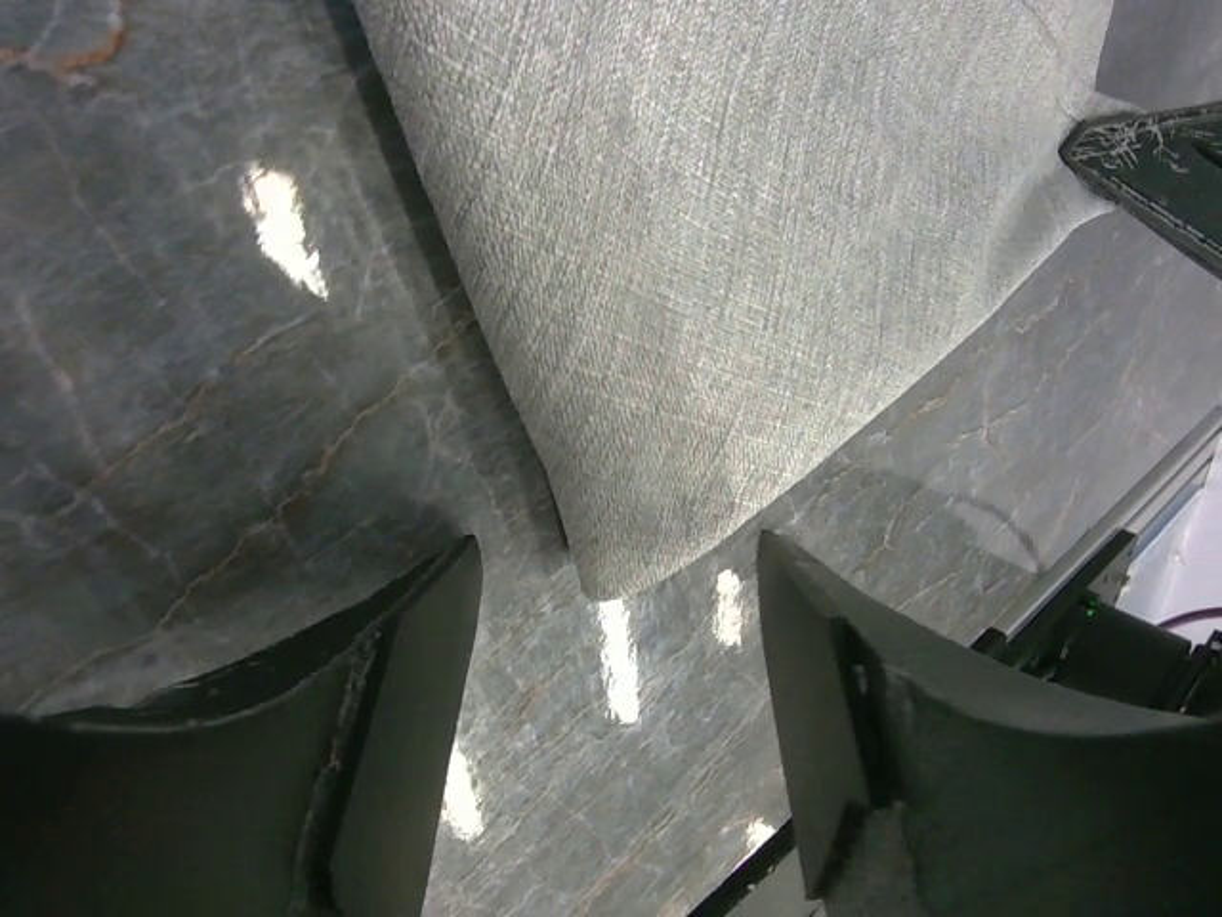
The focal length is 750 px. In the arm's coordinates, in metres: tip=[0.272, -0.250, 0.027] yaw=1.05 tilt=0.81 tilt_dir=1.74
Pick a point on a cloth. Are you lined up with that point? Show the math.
Cloth: at (728, 218)
Going straight down, the gripper lands at: (580, 534)
Gap right in the picture ~ 0.037 m
Gap up in the picture ~ 0.062 m
Picture right, in the arm's axes = (cos(yaw), sin(yaw)) = (cos(1.05), sin(1.05)) = (0.498, 0.867)
Picture up, in the arm's axes = (-sin(yaw), cos(yaw)) = (-0.867, 0.498)
Move = gap right * picture right + gap up * picture up = 0.037 * (0.498, 0.867) + 0.062 * (-0.867, 0.498) = (-0.035, 0.063) m
Target = tip + move = (0.272, -0.250) + (-0.035, 0.063) = (0.237, -0.187) m
Length of the move = sqrt((-0.035)**2 + 0.063**2) = 0.072 m
Lined up (within 0.02 m)? 0.072 >= 0.02, so no
